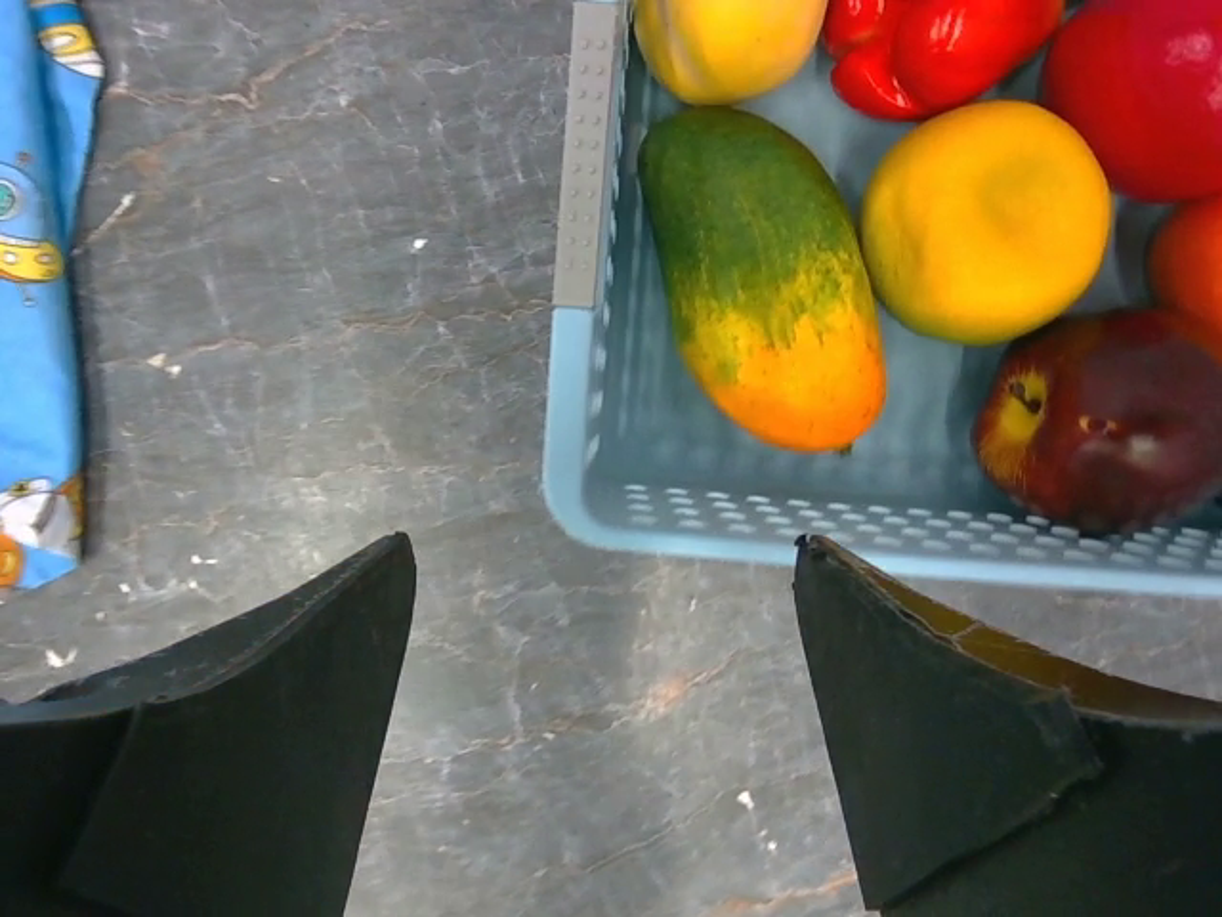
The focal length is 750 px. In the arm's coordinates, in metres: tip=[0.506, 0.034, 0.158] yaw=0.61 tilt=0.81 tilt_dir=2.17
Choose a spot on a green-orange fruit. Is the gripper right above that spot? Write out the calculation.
Green-orange fruit: at (764, 268)
Where the gripper would land: (601, 501)
Gap right in the image ≈ 0.050 m
Gap up in the image ≈ 0.069 m
Image right, in the arm's axes = (cos(yaw), sin(yaw)) = (cos(0.61), sin(0.61)) = (0.820, 0.573)
Image up, in the arm's axes = (-sin(yaw), cos(yaw)) = (-0.573, 0.820)
Move = gap right · image right + gap up · image up = 0.050 · (0.820, 0.573) + 0.069 · (-0.573, 0.820) = (0.001, 0.085) m
Target = tip + move = (0.506, 0.034) + (0.001, 0.085) = (0.507, 0.119) m
Length of the move = √(0.001² + 0.085²) = 0.085 m
Lined up (within 0.02 m)? 0.085 ≥ 0.02, so no
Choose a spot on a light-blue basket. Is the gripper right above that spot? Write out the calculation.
Light-blue basket: at (583, 213)
Where the gripper would land: (601, 501)
Gap right in the image ≈ -0.004 m
Gap up in the image ≈ 0.078 m
Image right, in the arm's axes = (cos(yaw), sin(yaw)) = (cos(0.61), sin(0.61)) = (0.820, 0.573)
Image up, in the arm's axes = (-sin(yaw), cos(yaw)) = (-0.573, 0.820)
Move = gap right · image right + gap up · image up = -0.004 · (0.820, 0.573) + 0.078 · (-0.573, 0.820) = (-0.048, 0.062) m
Target = tip + move = (0.506, 0.034) + (-0.048, 0.062) = (0.458, 0.096) m
Length of the move = √((-0.048)² + 0.062²) = 0.078 m
Lined up (within 0.02 m)? 0.078 ≥ 0.02, so no
